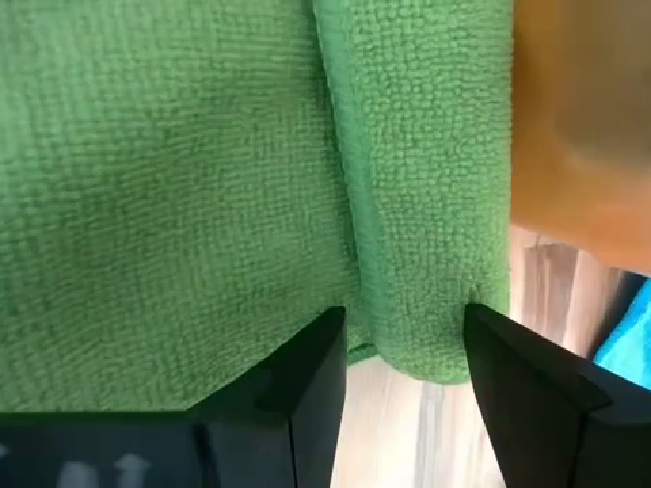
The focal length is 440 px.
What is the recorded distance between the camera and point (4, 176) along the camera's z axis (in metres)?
0.07

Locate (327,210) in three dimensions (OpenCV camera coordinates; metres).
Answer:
(0.001, -0.008, 0.107)

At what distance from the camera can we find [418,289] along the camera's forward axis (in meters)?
0.10

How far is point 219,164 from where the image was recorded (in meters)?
0.09

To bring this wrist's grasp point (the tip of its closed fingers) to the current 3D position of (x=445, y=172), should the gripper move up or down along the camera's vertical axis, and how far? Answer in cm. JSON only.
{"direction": "up", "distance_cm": 3.5}

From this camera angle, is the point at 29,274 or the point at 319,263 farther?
the point at 319,263

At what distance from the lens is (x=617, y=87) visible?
75mm

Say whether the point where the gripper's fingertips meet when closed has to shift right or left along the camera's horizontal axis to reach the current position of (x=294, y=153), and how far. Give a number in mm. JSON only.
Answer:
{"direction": "left", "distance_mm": 26}

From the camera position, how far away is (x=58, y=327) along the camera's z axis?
83 mm

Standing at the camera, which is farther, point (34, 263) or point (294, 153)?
point (294, 153)

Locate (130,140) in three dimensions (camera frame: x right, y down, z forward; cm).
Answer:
(-3.4, -1.8, 8.1)

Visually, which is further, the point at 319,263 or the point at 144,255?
the point at 319,263

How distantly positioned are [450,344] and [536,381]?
4.1 cm

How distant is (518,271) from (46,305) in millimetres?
143

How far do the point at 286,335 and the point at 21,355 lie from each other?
0.05 meters

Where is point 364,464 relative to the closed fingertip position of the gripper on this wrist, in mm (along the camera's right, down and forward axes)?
(-8, 48, 26)

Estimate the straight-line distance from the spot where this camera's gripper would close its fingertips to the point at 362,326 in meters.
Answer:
0.02

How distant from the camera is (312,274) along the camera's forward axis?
10.9 centimetres

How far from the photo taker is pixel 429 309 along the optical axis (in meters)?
0.10

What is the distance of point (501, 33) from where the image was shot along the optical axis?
0.289 feet

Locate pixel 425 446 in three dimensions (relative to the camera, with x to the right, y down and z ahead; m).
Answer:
(0.035, 0.070, 0.149)

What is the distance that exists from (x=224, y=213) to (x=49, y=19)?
0.04 metres

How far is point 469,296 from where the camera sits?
104 millimetres

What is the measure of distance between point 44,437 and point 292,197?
0.07 metres

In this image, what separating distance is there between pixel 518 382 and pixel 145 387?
73mm
